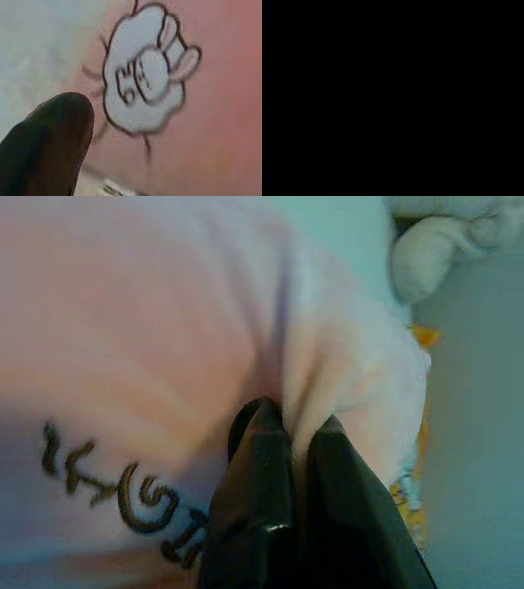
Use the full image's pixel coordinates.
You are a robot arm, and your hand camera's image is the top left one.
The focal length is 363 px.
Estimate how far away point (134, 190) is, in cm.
27.4
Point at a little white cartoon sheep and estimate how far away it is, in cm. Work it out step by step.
Pixel: (143, 70)
Endpoints: (122, 130), (169, 12)
Size in pixels = sqrt((169 - 122)^2 + (130 - 12)^2) = 127 px
Real size ≈ 8.1 cm
Depth = focal length * real size / size in pixels = 363 * 8.1 / 127 = 23.2 cm
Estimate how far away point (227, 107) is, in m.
0.21
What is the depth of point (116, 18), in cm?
23.8
